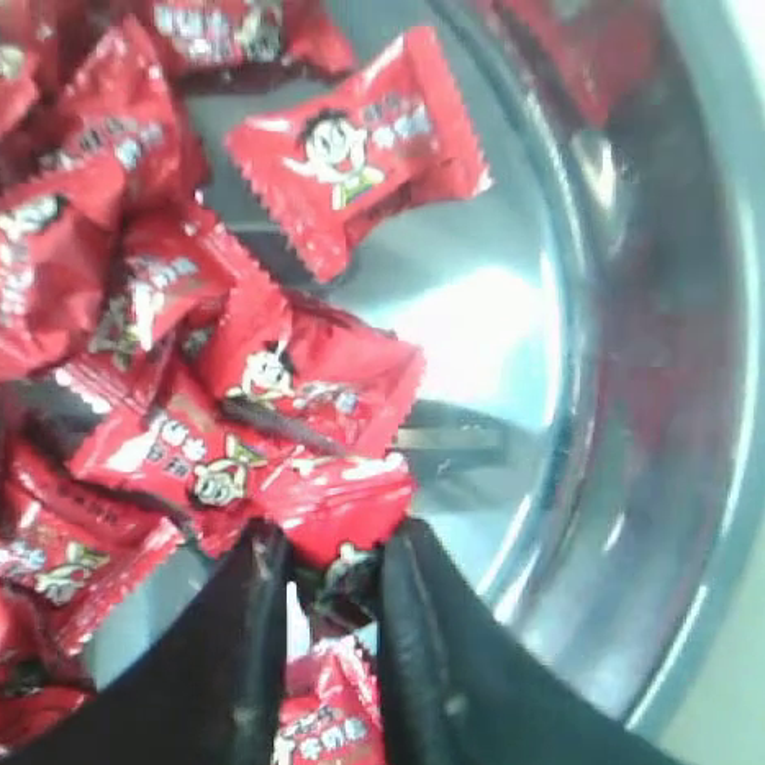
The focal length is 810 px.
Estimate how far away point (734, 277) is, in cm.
13.5
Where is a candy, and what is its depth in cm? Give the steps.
Position in the image: (384, 146)
Edge pixels: (269, 210), (463, 104)
Apparent size = sqrt((463 - 269)^2 + (210 - 104)^2) = 221 px
Real size: about 4.3 cm
Depth = focal length * real size / apparent size = 810 * 4.3 / 221 = 15.8 cm
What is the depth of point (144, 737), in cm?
6.4
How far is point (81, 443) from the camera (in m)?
0.160
